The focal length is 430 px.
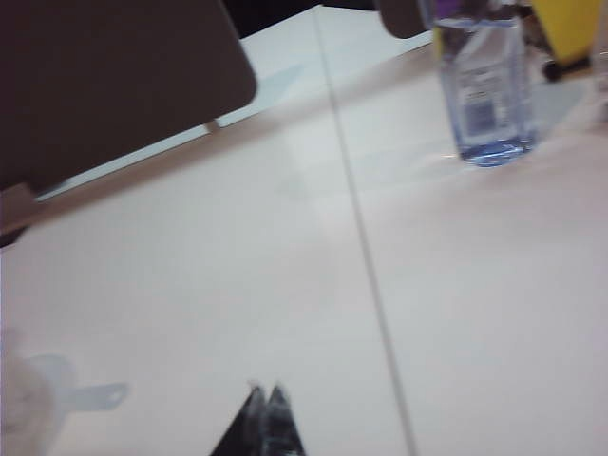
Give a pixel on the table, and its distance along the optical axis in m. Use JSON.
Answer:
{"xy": [361, 247], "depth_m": 0.336}

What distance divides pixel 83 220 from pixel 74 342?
28.1 centimetres

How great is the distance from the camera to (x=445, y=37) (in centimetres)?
30.3

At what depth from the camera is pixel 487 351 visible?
0.229 meters

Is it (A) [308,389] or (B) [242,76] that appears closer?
(A) [308,389]

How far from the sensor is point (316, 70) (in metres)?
0.758

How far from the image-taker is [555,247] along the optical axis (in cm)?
26.5

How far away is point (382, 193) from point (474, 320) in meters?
0.162

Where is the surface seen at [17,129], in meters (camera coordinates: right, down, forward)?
(-0.450, -0.150, 0.669)

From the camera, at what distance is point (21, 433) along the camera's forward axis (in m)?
0.316

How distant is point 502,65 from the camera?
306 mm

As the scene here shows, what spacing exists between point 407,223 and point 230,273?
0.512ft

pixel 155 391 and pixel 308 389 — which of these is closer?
pixel 308 389

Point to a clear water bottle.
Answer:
(480,95)

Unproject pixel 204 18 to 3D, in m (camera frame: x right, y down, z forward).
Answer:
(-0.138, -0.274, 0.572)

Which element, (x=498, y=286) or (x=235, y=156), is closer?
(x=498, y=286)

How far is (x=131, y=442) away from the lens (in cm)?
27.4

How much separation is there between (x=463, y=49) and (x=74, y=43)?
52.6 centimetres

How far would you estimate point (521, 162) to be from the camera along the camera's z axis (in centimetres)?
34.2
